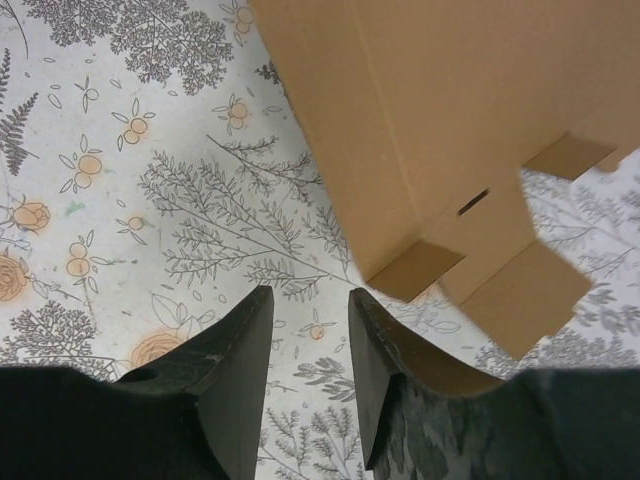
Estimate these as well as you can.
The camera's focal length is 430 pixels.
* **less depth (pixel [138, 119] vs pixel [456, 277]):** Pixel [138, 119].
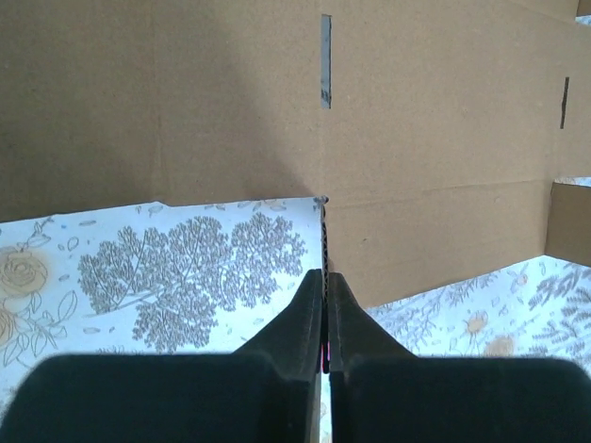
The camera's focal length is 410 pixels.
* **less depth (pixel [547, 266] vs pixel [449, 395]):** Pixel [449, 395].
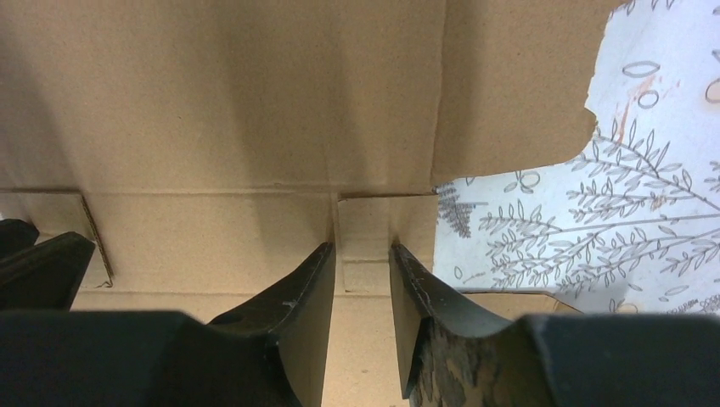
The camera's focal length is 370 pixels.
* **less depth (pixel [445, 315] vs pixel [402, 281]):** Pixel [445, 315].
